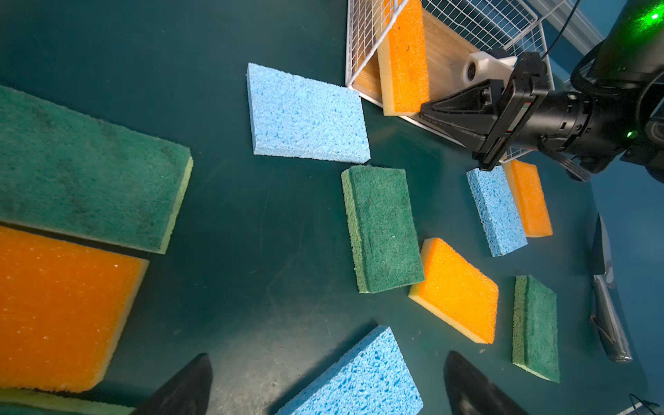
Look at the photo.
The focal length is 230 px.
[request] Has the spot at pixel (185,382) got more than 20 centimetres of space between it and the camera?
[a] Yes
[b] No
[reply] b
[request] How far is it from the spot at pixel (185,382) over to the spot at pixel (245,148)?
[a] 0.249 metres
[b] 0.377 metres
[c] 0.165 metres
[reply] c
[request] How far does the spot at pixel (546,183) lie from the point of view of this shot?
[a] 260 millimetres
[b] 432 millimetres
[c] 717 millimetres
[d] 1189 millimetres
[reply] b
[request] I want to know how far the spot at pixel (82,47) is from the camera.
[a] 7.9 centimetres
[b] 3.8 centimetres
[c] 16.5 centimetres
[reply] c
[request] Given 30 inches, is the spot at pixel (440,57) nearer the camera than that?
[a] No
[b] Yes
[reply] b
